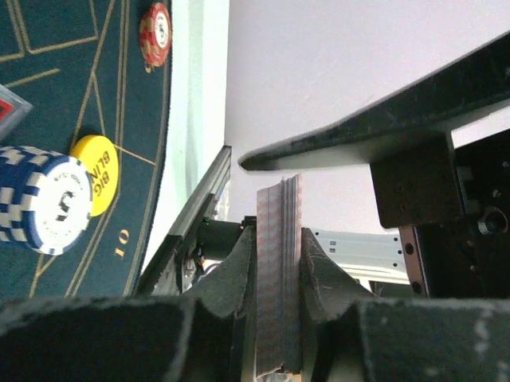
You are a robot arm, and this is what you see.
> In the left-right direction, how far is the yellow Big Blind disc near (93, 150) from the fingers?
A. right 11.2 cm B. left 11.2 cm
B. left 11.2 cm
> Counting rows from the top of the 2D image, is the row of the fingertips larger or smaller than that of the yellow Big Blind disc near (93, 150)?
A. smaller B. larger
B. larger
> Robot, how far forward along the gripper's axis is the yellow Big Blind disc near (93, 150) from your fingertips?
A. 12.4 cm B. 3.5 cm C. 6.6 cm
C. 6.6 cm
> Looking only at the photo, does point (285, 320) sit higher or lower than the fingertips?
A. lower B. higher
A. lower
